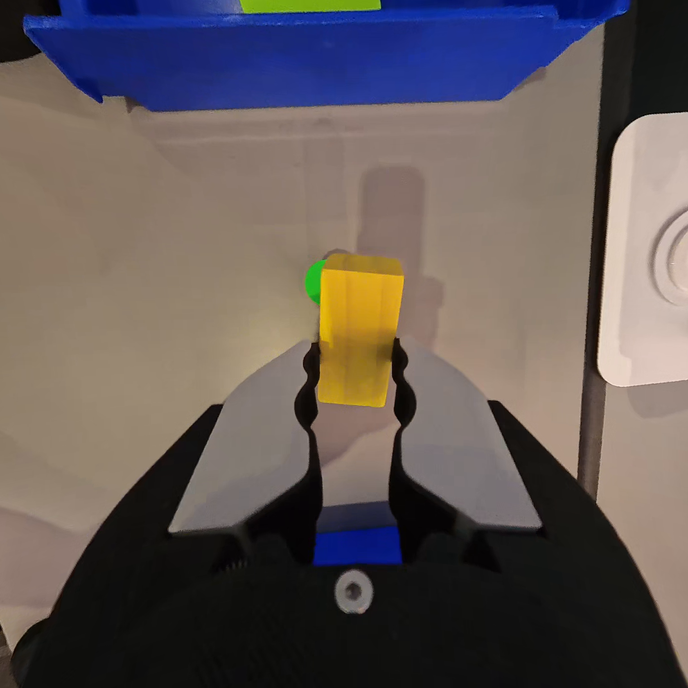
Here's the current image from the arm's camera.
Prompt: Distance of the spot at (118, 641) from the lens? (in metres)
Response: 0.047

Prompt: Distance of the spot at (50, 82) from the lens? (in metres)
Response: 0.253

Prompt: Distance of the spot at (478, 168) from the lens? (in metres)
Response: 0.269

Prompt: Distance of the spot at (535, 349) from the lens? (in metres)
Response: 0.294

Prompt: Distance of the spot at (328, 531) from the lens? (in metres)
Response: 0.317

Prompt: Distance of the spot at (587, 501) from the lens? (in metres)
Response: 0.064

